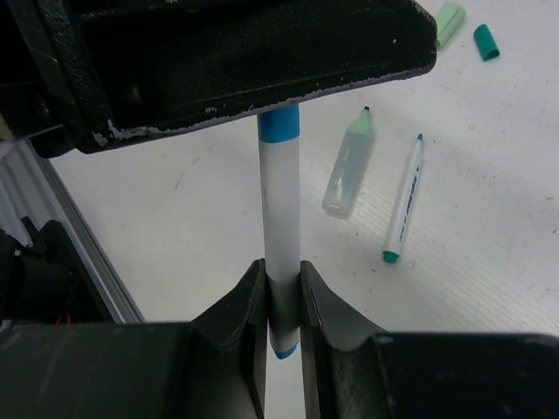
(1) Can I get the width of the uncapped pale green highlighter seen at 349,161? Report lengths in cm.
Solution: 2.7 cm
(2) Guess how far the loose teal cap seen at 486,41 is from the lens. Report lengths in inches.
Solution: 11.3 in
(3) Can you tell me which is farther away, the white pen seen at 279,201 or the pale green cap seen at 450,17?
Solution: the pale green cap
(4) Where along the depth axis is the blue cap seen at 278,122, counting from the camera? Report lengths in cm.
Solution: 9.1 cm
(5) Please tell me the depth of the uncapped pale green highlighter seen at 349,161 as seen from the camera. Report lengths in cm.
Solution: 29.7 cm
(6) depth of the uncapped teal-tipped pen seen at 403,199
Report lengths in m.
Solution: 0.272 m
